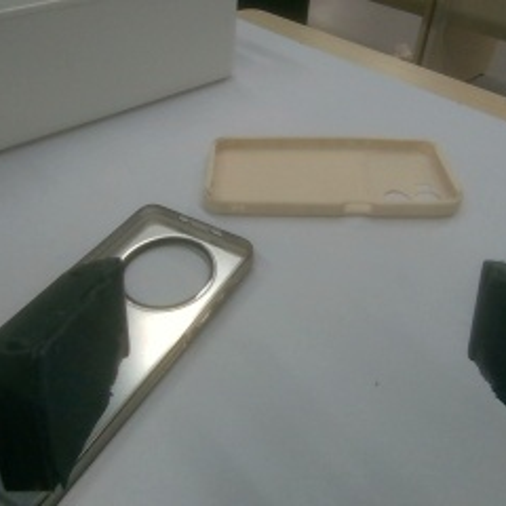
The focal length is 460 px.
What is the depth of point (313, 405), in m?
0.199
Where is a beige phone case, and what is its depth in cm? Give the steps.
Location: (281, 176)
Endpoints: (207, 174), (452, 178)
Size in pixels = √((452 - 207)² + (178 - 174)²) = 245 px
Actual size ≈ 16.9 cm
Distance = focal length × actual size / size in pixels = 460 × 16.9 / 245 = 31.7 cm
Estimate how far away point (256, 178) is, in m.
0.321
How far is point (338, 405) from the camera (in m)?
0.199
